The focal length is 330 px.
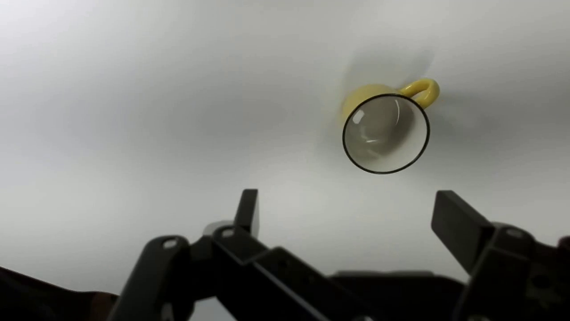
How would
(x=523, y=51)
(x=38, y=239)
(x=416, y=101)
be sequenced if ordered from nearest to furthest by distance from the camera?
1. (x=416, y=101)
2. (x=523, y=51)
3. (x=38, y=239)

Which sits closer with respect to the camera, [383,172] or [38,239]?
[383,172]

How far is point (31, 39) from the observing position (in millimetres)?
440

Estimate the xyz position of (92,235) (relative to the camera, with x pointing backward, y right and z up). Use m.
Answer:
(-0.582, -0.346, -0.130)

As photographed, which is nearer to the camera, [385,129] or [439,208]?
[439,208]

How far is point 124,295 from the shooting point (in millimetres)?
86

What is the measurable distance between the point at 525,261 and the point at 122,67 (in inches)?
19.22

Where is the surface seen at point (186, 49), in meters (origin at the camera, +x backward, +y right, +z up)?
(-0.434, -0.133, 0.150)

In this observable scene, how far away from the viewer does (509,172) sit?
19.13 inches

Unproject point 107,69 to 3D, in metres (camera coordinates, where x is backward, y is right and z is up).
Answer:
(-0.452, -0.248, 0.128)

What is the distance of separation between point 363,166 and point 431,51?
179 millimetres

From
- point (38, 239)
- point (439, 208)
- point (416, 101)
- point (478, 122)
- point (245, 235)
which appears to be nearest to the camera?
point (245, 235)

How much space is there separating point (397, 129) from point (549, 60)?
203 mm

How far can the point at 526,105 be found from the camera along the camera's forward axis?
44.1cm

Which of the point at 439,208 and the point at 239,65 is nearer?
the point at 439,208

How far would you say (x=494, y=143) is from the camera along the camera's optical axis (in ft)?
1.532

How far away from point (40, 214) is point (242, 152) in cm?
38.3

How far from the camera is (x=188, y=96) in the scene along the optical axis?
462 millimetres

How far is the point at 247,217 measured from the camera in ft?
0.421

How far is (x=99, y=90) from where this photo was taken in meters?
0.466

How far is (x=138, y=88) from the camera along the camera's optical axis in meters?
0.461

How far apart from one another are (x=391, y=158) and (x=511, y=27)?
0.706 feet

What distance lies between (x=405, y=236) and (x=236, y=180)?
11.63 inches
